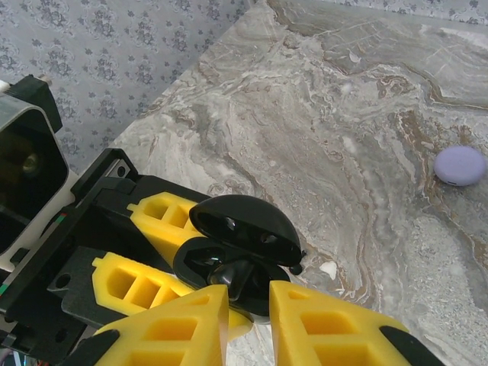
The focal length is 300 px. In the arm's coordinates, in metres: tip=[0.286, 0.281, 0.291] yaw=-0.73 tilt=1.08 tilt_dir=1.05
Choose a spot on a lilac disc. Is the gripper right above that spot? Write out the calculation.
Lilac disc: pixel (460, 165)
Where the gripper would land: (265, 306)
Error right in the image: about 0.166 m
Error up in the image: about 0.180 m
Image right, in the arm's axes = (cos(yaw), sin(yaw)) = (cos(-0.73), sin(-0.73)) = (0.745, -0.667)
Image up, in the arm's axes = (-sin(yaw), cos(yaw)) = (0.667, 0.745)
Move = error right * image right + error up * image up = 0.166 * (0.745, -0.667) + 0.180 * (0.667, 0.745) = (0.244, 0.023) m
Goal = tip + move = (0.286, 0.281) + (0.244, 0.023) = (0.530, 0.304) m
Length of the move = sqrt(0.244^2 + 0.023^2) = 0.245 m
Lined up (within 0.02 m)? 0.245 >= 0.02, so no
